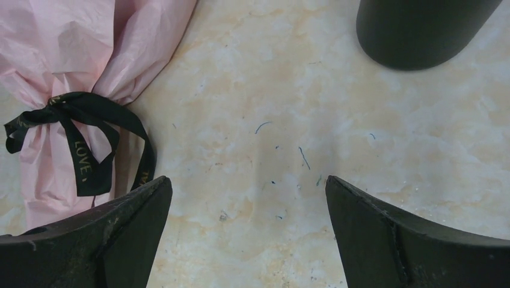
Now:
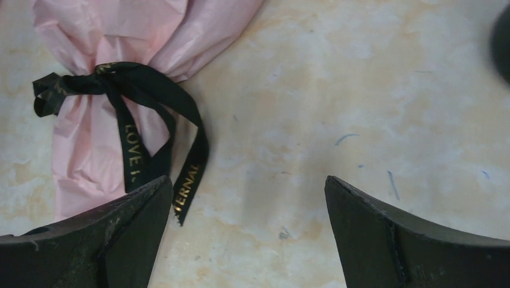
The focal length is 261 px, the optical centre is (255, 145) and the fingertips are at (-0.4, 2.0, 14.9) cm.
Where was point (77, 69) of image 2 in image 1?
[36, 105]
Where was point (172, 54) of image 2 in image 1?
[111, 80]
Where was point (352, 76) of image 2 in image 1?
[261, 75]
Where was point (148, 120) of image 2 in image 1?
[96, 137]
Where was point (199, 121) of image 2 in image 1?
[144, 134]
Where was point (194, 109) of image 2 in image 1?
[139, 124]
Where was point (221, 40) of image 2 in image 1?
[152, 64]
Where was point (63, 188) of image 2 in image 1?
[33, 209]
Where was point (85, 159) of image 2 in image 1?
[51, 181]
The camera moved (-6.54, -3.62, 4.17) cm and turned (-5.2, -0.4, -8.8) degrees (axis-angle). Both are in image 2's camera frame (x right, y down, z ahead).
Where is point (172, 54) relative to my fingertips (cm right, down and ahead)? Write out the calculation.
In image 1: (111, 80)
Lens distortion: small
Corrected for the turn = (111, 80) rotated by (5.2, 0.4, 8.8) degrees = (123, 33)
Shift in x = 123 - 172 = -49 px
Pixels from centre = 123 - 255 = -132 px
Depth = (focal length · move right - pixels from centre · move ahead) / shift = (261 · (-6.54) - (-132) · 4.17) / (-49) = (-1706.94 - (-550.44)) / (-49) = -1156.5 / (-49) = 23.6 cm
Right of the camera ≈ -7.6 cm
Down from the camera ≈ -8.4 cm
Offset = (right, down, depth) - fingertips = (-7.6, -8.4, 23.6) - (-0.4, 2.0, 14.9) = (-7.2, -10.4, 8.7) cm
Between the fingers? no
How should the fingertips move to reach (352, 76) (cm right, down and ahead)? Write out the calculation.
In image 1: (261, 75)
Lens distortion: small
Corrected for the turn = (261, 75) rotated by (5.2, 0.4, 8.8) degrees = (276, 51)
Shift in x = 276 - 352 = -76 px
Pixels from centre = 276 - 255 = 21 px
Depth = (focal length · move right - pixels from centre · move ahead) / shift = (261 · (-6.54) - 21 · 4.17) / (-76) = (-1706.94 - 87.57) / (-76) = -1794.51 / (-76) = 23.6 cm
Right of the camera ≈ 8.9 cm
Down from the camera ≈ -6.4 cm
Offset = (right, down, depth) - fingertips = (8.9, -6.4, 23.6) - (-0.4, 2.0, 14.9) = (9.3, -8.4, 8.7) cm
Between the fingers? no
